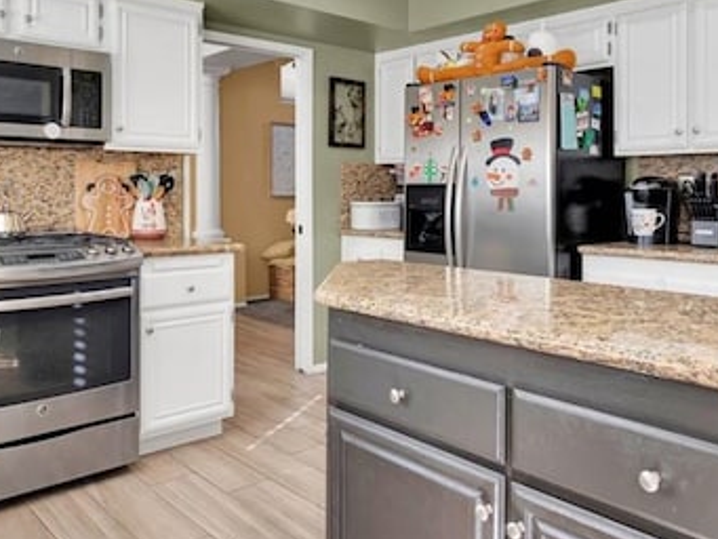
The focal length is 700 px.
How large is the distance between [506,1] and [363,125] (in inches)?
55.0

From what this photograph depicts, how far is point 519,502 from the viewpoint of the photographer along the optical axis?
4.45 feet

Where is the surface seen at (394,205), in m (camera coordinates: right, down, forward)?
(0.24, -0.44, 4.70)

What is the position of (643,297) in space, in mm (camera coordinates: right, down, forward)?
(652, 62, 1623)

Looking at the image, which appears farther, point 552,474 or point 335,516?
point 335,516

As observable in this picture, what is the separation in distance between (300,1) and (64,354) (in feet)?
7.10

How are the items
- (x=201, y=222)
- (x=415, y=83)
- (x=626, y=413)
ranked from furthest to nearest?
1. (x=201, y=222)
2. (x=415, y=83)
3. (x=626, y=413)

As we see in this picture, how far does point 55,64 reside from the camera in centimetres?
296

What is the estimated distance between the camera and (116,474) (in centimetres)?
300

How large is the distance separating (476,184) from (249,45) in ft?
5.38

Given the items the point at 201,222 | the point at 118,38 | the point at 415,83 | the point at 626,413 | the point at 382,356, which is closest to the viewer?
the point at 626,413

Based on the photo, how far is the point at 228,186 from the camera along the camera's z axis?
711 centimetres

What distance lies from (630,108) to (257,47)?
218cm

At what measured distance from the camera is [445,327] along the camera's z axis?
1.44 meters

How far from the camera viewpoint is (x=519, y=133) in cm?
349

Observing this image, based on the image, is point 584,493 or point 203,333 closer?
point 584,493

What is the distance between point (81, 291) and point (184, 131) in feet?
3.46

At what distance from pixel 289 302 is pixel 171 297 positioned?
13.3 ft

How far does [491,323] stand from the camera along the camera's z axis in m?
1.36

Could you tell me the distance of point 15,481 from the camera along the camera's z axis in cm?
269

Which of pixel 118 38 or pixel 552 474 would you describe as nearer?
pixel 552 474

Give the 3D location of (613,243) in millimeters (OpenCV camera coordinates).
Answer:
(1335, -144, 3687)

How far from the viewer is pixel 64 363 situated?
280cm
